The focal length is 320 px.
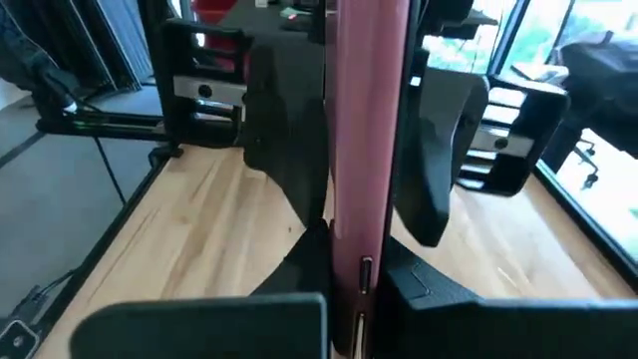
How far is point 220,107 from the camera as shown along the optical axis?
0.164 metres

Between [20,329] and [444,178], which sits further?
[20,329]

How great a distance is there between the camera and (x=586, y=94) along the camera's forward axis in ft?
3.546

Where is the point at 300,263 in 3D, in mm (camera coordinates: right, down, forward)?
(-4, 19, 74)

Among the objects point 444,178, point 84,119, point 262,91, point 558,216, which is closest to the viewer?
point 444,178

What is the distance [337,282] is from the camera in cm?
7.5

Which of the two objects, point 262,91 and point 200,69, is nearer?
point 262,91

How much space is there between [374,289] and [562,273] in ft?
1.743

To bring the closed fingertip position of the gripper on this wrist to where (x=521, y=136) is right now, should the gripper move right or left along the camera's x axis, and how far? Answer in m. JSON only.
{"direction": "right", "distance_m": 0.089}

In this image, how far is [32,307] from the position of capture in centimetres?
36.6

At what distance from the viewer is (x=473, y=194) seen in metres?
0.599

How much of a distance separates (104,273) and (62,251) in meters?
0.078

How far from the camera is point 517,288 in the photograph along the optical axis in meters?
0.440

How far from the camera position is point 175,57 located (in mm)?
146

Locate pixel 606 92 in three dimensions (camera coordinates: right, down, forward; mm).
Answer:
(908, -280, 1008)

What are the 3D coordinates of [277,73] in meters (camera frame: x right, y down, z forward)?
(-0.016, -0.041, 0.124)

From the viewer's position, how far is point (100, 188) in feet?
1.784

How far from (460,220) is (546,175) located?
10.46 inches

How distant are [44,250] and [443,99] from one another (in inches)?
21.11

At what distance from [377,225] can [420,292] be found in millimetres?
16

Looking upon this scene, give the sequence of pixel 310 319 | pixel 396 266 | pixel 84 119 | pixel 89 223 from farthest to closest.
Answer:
pixel 84 119 → pixel 89 223 → pixel 396 266 → pixel 310 319

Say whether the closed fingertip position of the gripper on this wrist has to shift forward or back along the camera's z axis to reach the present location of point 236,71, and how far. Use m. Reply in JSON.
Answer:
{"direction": "forward", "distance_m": 0.041}

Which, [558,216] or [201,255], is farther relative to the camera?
[558,216]

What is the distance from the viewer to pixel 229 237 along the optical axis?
47.7 centimetres

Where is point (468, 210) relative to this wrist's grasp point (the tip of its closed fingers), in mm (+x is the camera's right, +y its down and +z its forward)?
(252, 34, 457)

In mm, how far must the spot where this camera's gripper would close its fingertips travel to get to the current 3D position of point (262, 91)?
66

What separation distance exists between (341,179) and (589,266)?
1.939ft
